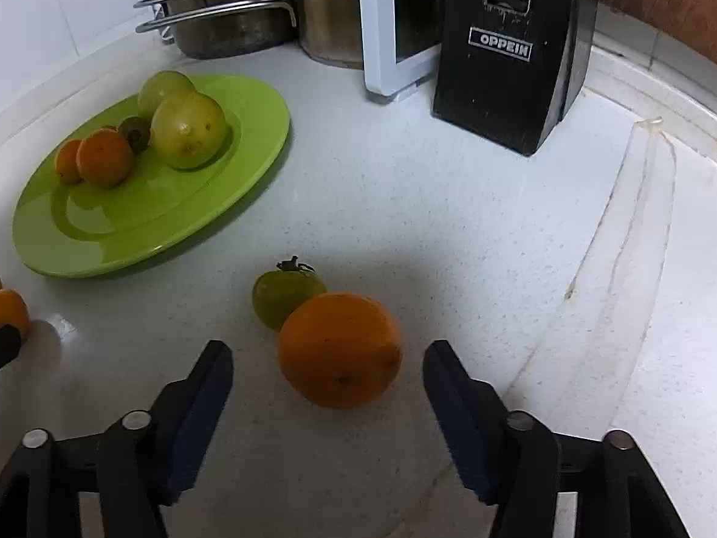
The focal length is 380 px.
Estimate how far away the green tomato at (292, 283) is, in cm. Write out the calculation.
Actual size ≈ 2.9 cm
Edge pixels: (256, 314), (312, 267)
Size in the image = √((312 - 256)² + (314 - 267)²) = 73 px
Depth = focal length × actual size / size in the image = 380 × 2.9 / 73 = 15.1 cm
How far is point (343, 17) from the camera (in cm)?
28.6
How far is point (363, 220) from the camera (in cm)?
19.6
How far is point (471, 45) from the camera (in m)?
0.202
